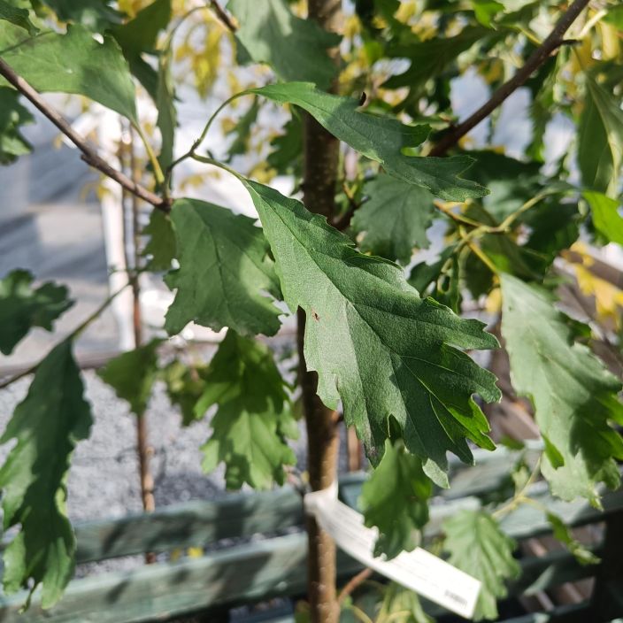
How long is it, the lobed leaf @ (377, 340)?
close to 10.4 cm
